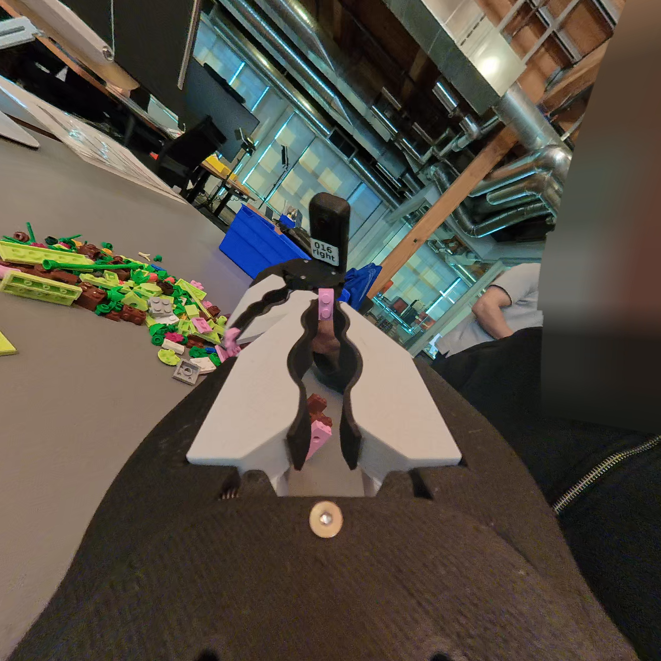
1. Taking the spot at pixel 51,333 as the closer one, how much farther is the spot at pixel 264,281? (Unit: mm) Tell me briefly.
141 mm.
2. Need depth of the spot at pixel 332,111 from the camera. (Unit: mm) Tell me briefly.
About 4738 mm from the camera.
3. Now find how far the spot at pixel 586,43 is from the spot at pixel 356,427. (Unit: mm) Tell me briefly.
Roughly 3792 mm.
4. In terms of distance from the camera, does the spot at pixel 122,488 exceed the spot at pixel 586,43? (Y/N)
N
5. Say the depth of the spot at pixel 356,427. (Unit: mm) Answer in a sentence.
The spot at pixel 356,427 sits about 71 mm away.
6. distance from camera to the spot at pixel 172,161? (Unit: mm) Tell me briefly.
1977 mm.
